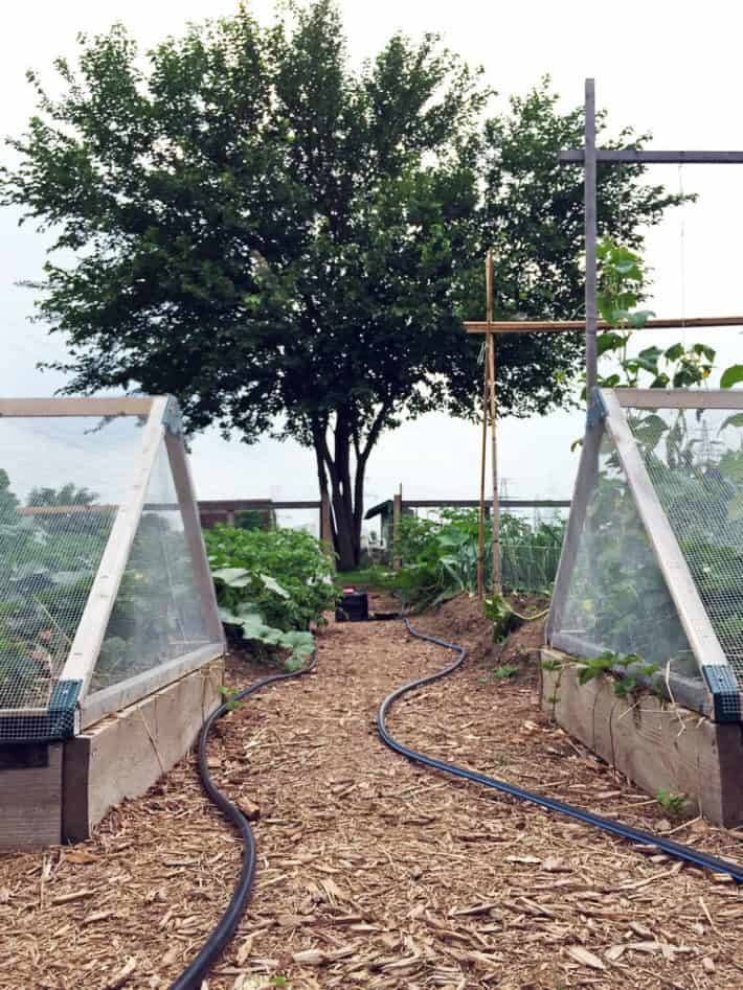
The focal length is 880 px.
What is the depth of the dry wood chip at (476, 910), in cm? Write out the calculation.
Edges: (448, 915), (498, 903)
Physical size ≈ 11.2 cm
Size in the image = √((498 - 448)² + (915 - 903)²) = 51 px
Distance from the camera = focal length × physical size / size in the image = 880 × 11.2 / 51 = 193.3 cm
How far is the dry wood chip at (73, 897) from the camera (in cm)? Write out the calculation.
Edges: (51, 902), (94, 892)
Physical size ≈ 10.3 cm
Size in the image = √((94 - 51)² + (902 - 892)²) = 44 px
Distance from the camera = focal length × physical size / size in the image = 880 × 10.3 / 44 = 206.0 cm
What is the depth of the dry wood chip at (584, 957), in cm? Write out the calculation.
Edges: (568, 947), (604, 969)
Physical size ≈ 8.3 cm
Size in the image = √((604 - 568)² + (969 - 947)²) = 42 px
Distance from the camera = focal length × physical size / size in the image = 880 × 8.3 / 42 = 173.9 cm
